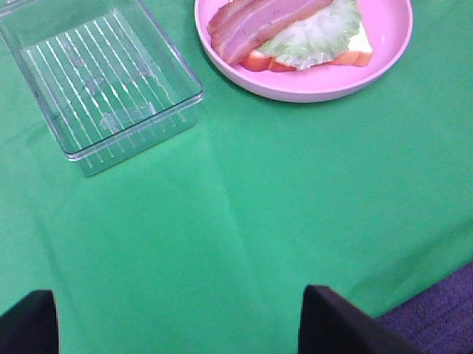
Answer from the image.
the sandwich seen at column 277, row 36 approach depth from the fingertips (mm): 362
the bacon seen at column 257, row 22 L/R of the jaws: right
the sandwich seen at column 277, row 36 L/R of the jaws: right
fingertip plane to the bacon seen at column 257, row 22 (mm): 370
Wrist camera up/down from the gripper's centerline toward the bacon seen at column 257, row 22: up
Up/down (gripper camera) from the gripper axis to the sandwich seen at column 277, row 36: up
